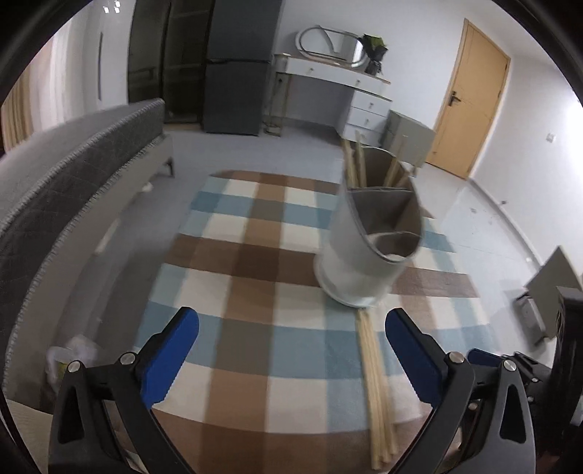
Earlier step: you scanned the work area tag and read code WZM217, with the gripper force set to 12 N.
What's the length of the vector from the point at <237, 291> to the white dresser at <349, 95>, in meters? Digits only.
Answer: 1.92
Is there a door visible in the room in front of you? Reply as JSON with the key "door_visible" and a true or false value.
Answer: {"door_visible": true}
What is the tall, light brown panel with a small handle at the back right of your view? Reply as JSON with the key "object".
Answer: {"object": "door"}
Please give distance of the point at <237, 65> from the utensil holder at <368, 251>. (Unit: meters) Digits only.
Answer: 1.69
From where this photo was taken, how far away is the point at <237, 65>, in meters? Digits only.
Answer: 1.18
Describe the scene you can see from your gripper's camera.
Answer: You are above a surface with a checked pattern in brown, blue and white, where a grey metallic container holds some upright wooden sticks or handles and a few thin pale sticks lie in front of it. Behind it is a room with a grey padded piece of furniture on the left, a white piece of furniture with drawers at the back and a wooden door on the right. Your black gripper fingers show at the bottom of the view.
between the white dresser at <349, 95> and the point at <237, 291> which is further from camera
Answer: white dresser
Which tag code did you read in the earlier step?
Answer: WZM217
